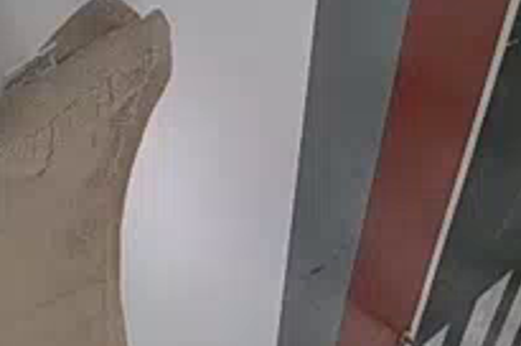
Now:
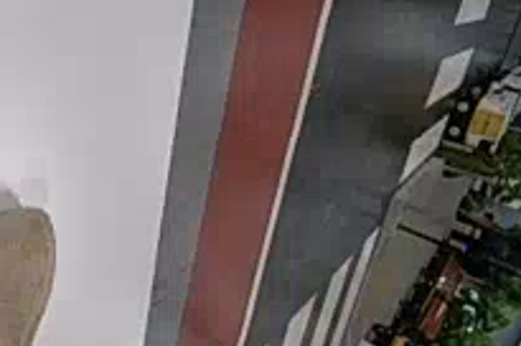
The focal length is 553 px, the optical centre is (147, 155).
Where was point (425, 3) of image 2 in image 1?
out of view
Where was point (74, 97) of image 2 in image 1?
[166, 207]
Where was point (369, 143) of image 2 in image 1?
out of view
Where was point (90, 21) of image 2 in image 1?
[176, 134]
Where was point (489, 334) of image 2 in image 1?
out of view
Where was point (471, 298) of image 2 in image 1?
out of view
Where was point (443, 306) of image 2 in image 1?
out of view
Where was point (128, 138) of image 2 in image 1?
[233, 226]
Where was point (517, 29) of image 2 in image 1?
out of view
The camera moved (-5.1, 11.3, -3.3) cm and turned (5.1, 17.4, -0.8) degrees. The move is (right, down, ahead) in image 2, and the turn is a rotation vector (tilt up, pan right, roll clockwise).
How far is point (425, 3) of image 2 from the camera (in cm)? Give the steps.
Match in image 1: out of view, so can't triangulate
Depth ≈ 431.6 cm
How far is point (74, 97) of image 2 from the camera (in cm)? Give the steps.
Match in image 1: (166, 207)
Lens distortion: small
Without the rotation = (166, 207) rotated by (-5.1, -17.4, 0.8) degrees = (-8, 260)
Disparity in y = 260 - 97 = 163 px
Pixels from centre = 260 - 155 = 105 px
Depth = (focal length * move down - pixels from centre * move ahead) / disparity = (553 * 11.3 - 105 * (-3.3)) / 163 = (6248.9 - (-346.5)) / 163 = 6595.4 / 163 = 40.5 cm
